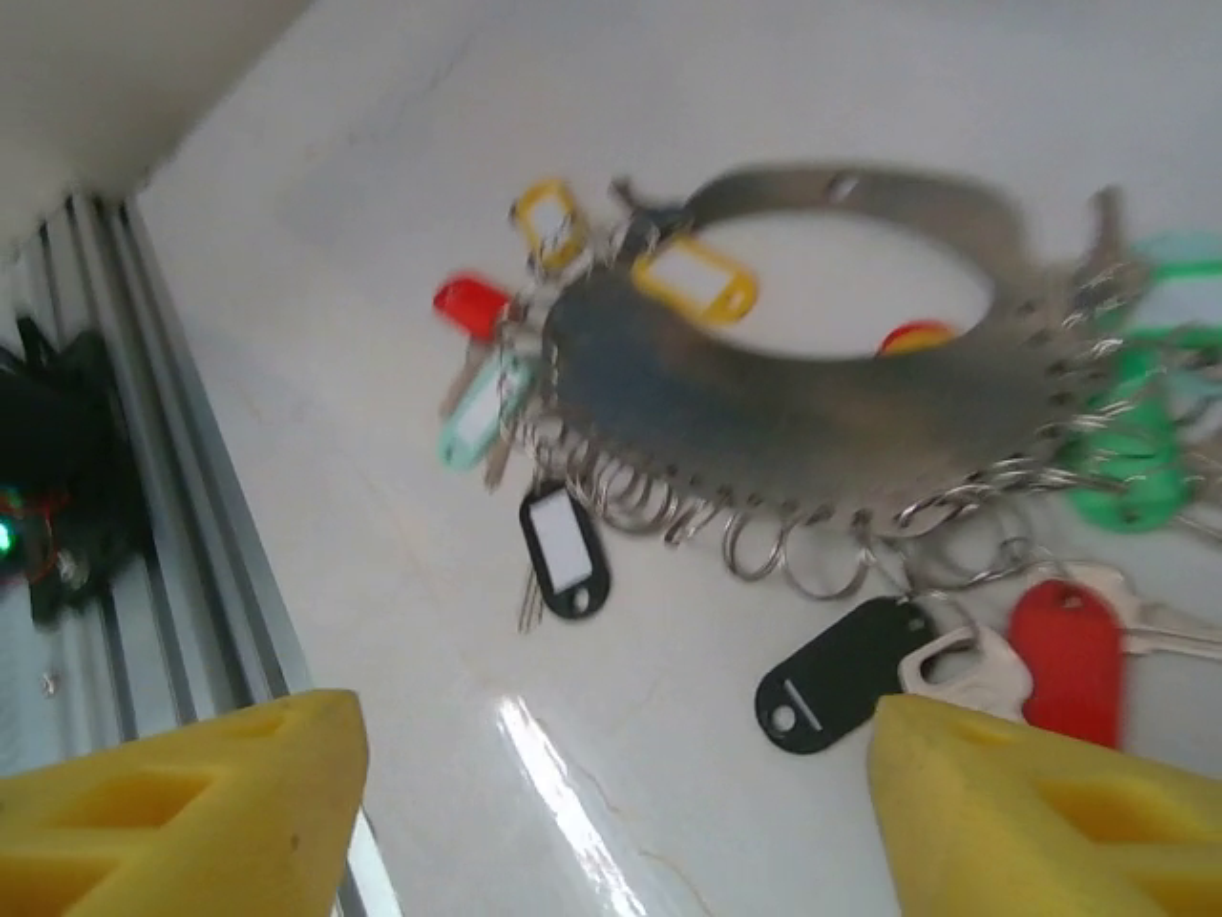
- If the image were flipped horizontally, which would be further left, the black-tagged key at pixel (825, 688) or the red-headed key at pixel (1066, 635)?
= the red-headed key
- Which side of the red-headed key at pixel (1066, 635) would I tap, left or right as seen in the image, to move it farther from the black-tagged key at pixel (825, 688)?
= left
